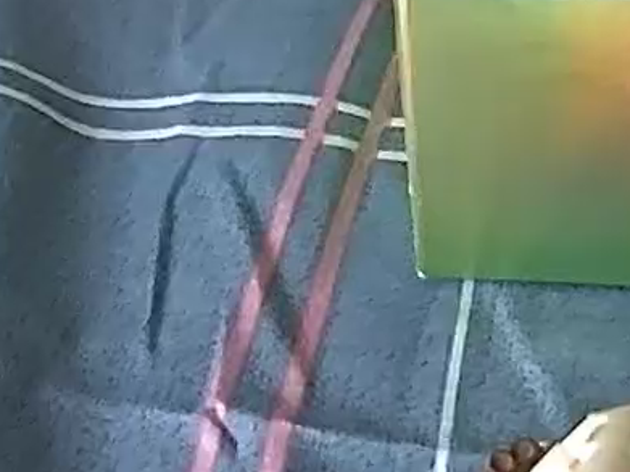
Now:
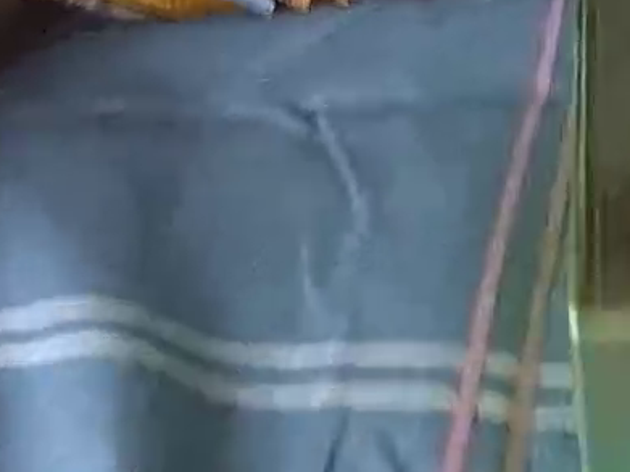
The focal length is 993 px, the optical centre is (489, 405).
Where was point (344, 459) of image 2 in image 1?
[188, 183]
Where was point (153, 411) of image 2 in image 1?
[12, 138]
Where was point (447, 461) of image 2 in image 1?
[286, 186]
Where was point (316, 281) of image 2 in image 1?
[186, 39]
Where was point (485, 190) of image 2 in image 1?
out of view
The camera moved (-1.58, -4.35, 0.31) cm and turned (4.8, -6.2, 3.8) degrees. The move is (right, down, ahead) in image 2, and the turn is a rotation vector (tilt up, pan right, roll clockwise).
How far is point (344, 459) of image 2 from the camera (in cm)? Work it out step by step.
In image 1: (188, 183)
Lens distortion: too large to triangulate
Depth by eye: about 23.9 cm
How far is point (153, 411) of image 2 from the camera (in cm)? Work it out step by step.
In image 1: (12, 138)
Lens distortion: too large to triangulate
Depth by eye: about 25.3 cm
